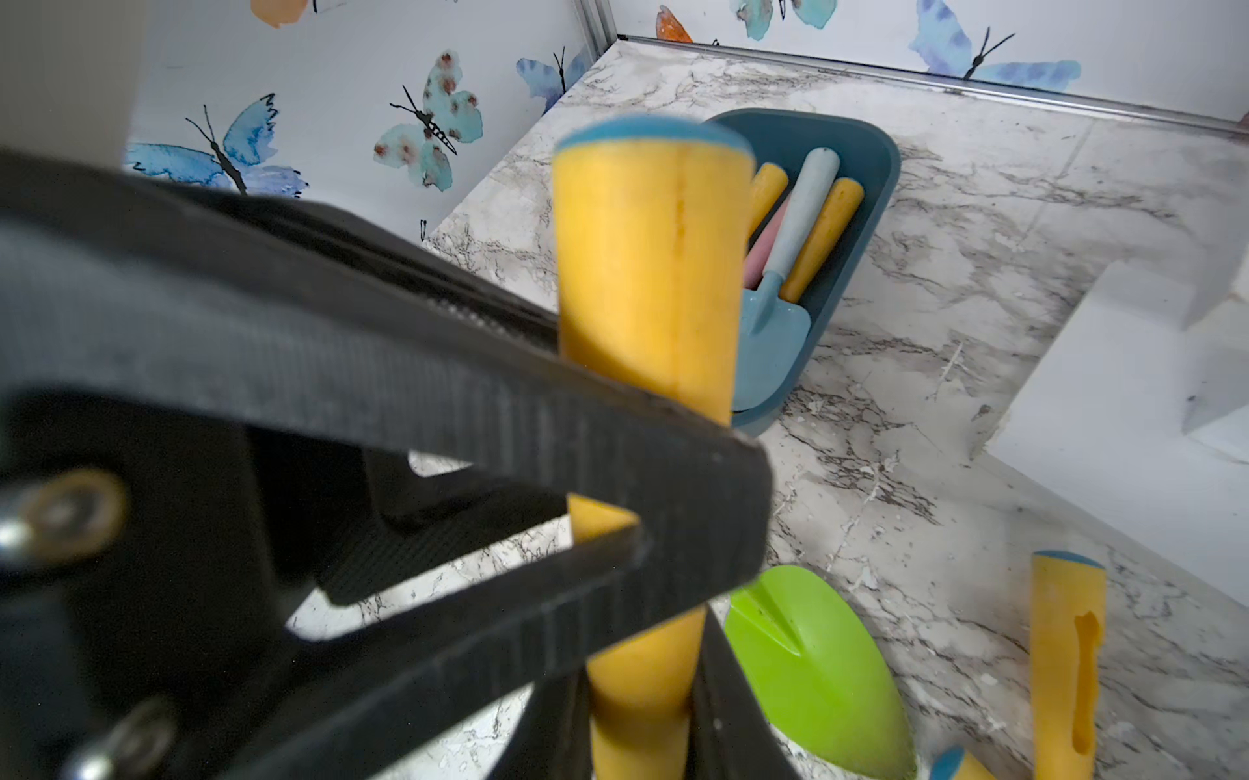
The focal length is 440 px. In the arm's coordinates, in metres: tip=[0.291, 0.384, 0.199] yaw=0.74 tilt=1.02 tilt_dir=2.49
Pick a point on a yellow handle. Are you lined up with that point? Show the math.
Yellow handle: pixel (843, 199)
Where the gripper would land, going straight down: (630, 636)
Error right in the picture ≈ 0.119 m
Error up in the picture ≈ 0.270 m
Picture right, in the arm's axes = (cos(yaw), sin(yaw)) = (cos(0.74), sin(0.74)) = (0.738, 0.674)
Picture up, in the arm's axes = (-sin(yaw), cos(yaw)) = (-0.674, 0.738)
Move = error right × picture right + error up × picture up = 0.119 × (0.738, 0.674) + 0.270 × (-0.674, 0.738) = (-0.094, 0.279) m
Goal = tip + move = (0.291, 0.384) + (-0.094, 0.279) = (0.197, 0.663) m
Distance to move = √((-0.094)² + 0.279²) = 0.294 m
Lined up (within 0.02 m)? 0.294 ≥ 0.02, so no
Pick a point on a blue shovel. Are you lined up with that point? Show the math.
Blue shovel: pixel (774, 329)
Where the gripper would land, going straight down: (630, 636)
Error right in the picture ≈ 0.058 m
Error up in the picture ≈ 0.180 m
Picture right, in the arm's axes = (cos(yaw), sin(yaw)) = (cos(0.74), sin(0.74)) = (0.738, 0.674)
Picture up, in the arm's axes = (-sin(yaw), cos(yaw)) = (-0.674, 0.738)
Move = error right × picture right + error up × picture up = 0.058 × (0.738, 0.674) + 0.180 × (-0.674, 0.738) = (-0.079, 0.172) m
Goal = tip + move = (0.291, 0.384) + (-0.079, 0.172) = (0.212, 0.556) m
Distance to move = √((-0.079)² + 0.172²) = 0.189 m
Lined up (within 0.02 m)? 0.189 ≥ 0.02, so no
